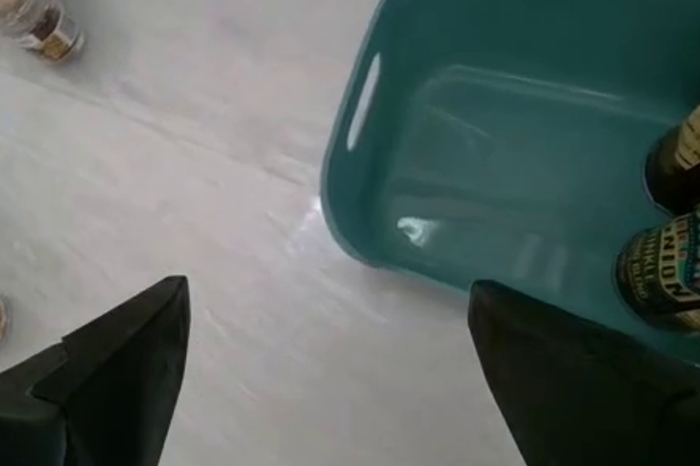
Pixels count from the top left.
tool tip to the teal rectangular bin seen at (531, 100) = 0.221 m
